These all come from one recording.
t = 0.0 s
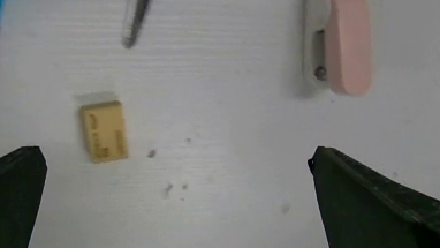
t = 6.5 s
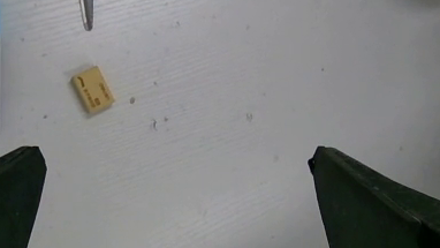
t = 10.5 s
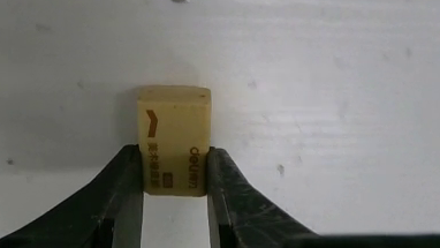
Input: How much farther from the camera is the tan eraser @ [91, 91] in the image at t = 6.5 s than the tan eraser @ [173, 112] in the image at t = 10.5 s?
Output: 223 millimeters
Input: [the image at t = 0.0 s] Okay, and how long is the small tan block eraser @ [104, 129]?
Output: ~35 millimeters
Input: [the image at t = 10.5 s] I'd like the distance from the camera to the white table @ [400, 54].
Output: ~147 millimeters
